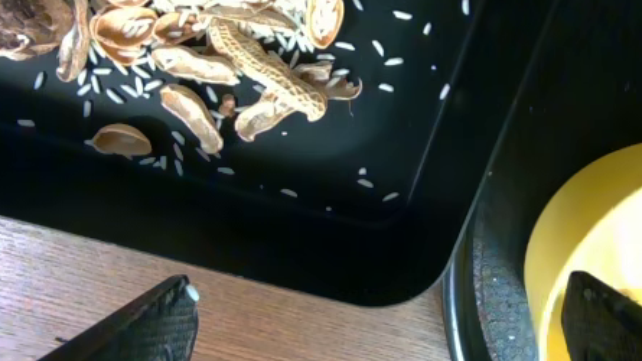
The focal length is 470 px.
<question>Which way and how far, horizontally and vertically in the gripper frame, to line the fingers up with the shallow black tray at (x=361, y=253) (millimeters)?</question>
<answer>Left 7 millimeters, down 47 millimeters.</answer>
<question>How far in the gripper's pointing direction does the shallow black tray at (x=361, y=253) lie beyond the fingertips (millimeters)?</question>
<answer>70 millimeters.</answer>
